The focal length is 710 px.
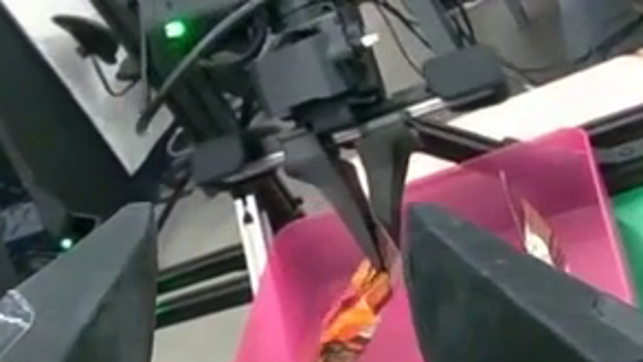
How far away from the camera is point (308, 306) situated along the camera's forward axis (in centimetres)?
58.8

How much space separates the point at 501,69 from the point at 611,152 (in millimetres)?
209

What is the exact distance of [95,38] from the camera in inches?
114.43

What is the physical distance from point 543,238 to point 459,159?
145 mm

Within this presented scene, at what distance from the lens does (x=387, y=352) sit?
20.67 inches

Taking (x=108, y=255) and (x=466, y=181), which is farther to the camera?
(x=466, y=181)

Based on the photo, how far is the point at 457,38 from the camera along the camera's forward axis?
1.654 metres

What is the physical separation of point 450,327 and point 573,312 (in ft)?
0.069

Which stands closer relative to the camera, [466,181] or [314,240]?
[466,181]

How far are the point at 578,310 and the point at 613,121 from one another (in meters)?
0.545

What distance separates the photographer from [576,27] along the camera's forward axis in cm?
208.1

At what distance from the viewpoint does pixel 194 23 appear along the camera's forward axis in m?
0.416

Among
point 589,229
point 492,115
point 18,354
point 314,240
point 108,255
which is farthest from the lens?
point 492,115

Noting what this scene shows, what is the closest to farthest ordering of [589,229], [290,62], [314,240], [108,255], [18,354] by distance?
[18,354] < [108,255] < [290,62] < [589,229] < [314,240]

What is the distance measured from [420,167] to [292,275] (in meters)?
0.140

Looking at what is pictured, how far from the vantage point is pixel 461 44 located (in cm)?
165.6

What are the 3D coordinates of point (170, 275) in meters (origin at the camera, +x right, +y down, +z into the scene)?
(-0.163, 0.100, 0.762)

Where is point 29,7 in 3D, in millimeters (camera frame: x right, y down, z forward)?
(-1247, -738, 2878)

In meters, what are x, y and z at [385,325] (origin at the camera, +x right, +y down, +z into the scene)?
(0.044, 0.105, 0.545)

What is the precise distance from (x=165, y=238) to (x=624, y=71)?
2462 millimetres

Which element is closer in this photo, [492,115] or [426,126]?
[426,126]

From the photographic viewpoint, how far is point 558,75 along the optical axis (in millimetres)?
1921

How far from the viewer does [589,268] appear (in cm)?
48.6
